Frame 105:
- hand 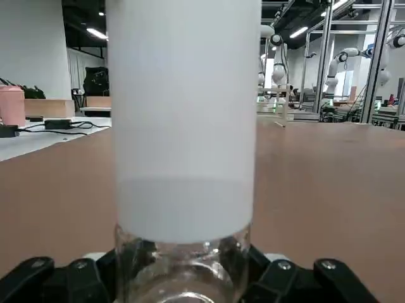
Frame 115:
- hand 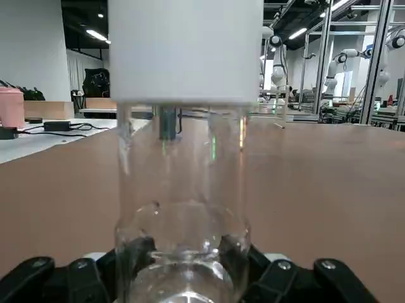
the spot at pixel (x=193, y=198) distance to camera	9.0 cm
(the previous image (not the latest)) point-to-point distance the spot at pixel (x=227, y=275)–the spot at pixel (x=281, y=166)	39.5 cm
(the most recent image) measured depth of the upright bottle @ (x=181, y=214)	9.0 cm
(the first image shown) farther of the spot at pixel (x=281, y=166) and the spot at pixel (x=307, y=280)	the spot at pixel (x=281, y=166)
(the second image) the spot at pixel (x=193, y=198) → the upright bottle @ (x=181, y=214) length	0.7 cm
